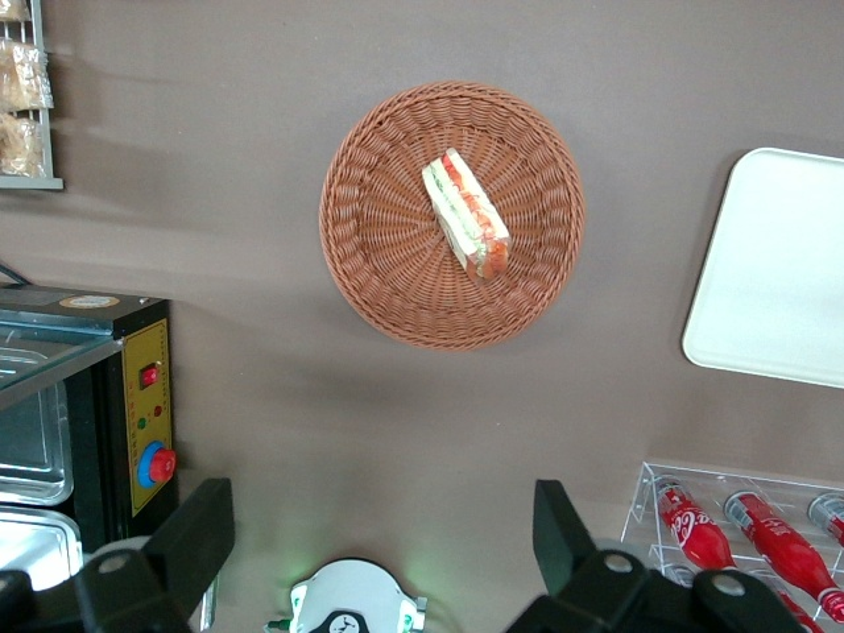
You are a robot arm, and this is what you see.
Operator: For alignment with the sandwich, how should the TCP move sideways and vertically in the tool frame in centimetres?
Robot: right: 5.6; up: 10.3
Operator: how far forward along the tool axis is the sandwich relative to the finger tips
[centimetres] Number only.
Robot: 37.1
